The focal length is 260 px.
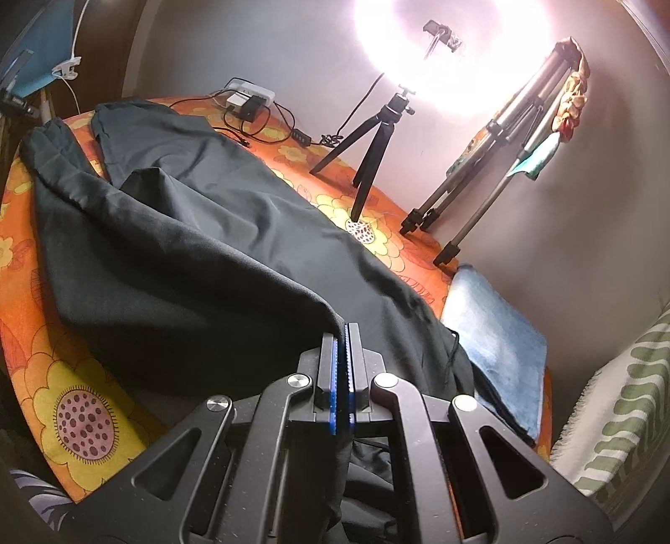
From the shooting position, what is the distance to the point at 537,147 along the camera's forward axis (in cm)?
27.2

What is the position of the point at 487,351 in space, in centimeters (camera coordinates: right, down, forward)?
(19.9, 11.6, 28.7)

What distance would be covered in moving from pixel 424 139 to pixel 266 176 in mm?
310

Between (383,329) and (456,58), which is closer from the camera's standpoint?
(383,329)

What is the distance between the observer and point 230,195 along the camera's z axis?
0.29 m

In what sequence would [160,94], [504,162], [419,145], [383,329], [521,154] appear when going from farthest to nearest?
[160,94]
[419,145]
[504,162]
[521,154]
[383,329]

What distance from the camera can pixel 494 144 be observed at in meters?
0.32

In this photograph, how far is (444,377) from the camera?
8.51 inches

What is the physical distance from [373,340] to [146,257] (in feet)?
0.65

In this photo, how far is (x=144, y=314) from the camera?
0.380ft

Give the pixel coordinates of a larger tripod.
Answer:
(482, 217)

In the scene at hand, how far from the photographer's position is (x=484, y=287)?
1.331 feet

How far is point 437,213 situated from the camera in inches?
18.69

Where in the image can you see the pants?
[189,260]

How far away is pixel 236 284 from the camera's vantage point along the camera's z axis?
0.12m

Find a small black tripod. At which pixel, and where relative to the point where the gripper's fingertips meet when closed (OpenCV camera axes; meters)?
[373, 151], offset (0.053, -0.203, 0.228)

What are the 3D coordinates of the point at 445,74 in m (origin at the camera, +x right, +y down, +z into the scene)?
(0.197, -0.341, 0.345)

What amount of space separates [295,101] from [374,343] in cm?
56.4

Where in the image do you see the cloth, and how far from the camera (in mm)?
(140, 279), 117 mm

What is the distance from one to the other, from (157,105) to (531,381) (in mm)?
856

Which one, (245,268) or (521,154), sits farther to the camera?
(521,154)

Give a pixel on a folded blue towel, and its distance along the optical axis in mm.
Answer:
(498, 339), 336 mm
